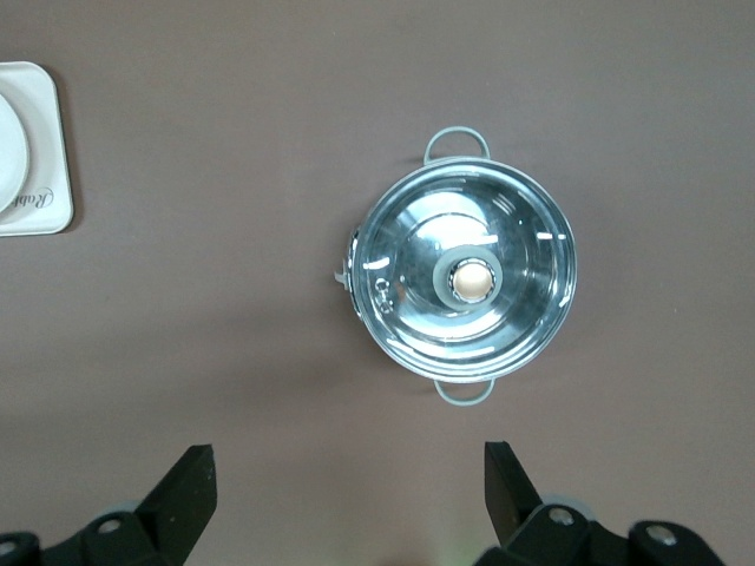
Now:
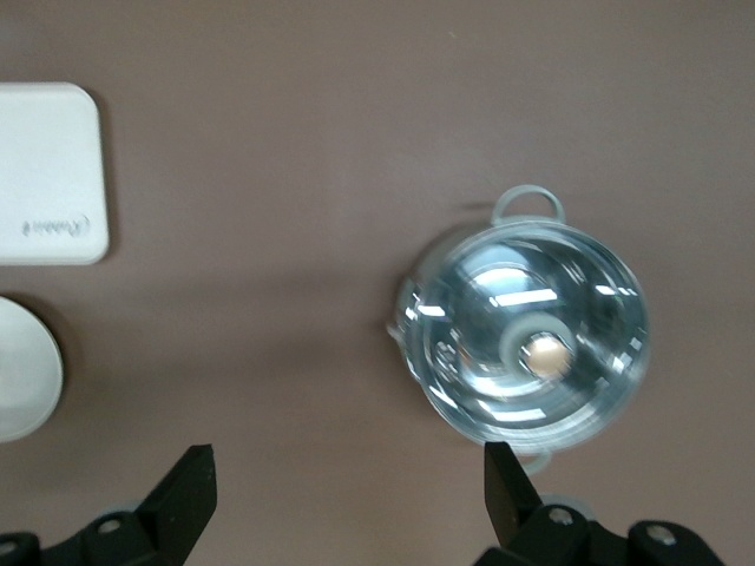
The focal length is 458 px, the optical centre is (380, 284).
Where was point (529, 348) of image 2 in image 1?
[456, 275]
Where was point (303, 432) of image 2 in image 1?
[268, 386]
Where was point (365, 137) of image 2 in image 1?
[309, 98]
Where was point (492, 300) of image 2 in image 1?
[437, 246]
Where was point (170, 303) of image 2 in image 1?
[134, 268]
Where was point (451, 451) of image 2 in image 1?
[410, 398]
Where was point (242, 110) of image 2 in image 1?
[192, 79]
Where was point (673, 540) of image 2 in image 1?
on the gripper
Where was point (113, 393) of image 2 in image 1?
[85, 357]
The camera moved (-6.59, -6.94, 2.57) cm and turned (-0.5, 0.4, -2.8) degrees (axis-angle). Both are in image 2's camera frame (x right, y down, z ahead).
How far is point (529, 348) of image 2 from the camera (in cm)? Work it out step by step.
In image 1: (456, 275)
Lens distortion: small
With the camera's turn undone = (456, 275) rotated by (0.5, -0.4, 2.8) degrees = (453, 275)
Disparity in x = 453 - 529 = -76 px
Pixels from centre = 453 - 380 = 73 px
Depth = (focal length * move right - pixels from centre * move ahead) / disparity = (458 * (-6.59) - 73 * 2.57) / (-76) = (-3018.22 - 187.61) / (-76) = -3205.83 / (-76) = 42.2 cm
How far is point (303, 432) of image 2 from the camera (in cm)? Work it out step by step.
In image 1: (268, 386)
Lens distortion: small
With the camera's turn undone = (268, 386) rotated by (0.5, -0.4, 2.8) degrees = (260, 376)
Disparity in y = 376 - 432 = -56 px
Pixels from centre = 376 - 284 = 92 px
Depth = (focal length * move down - pixels from centre * move ahead) / disparity = (458 * (-6.94) - 92 * 2.57) / (-56) = (-3178.52 - 236.44) / (-56) = -3414.96 / (-56) = 61.0 cm
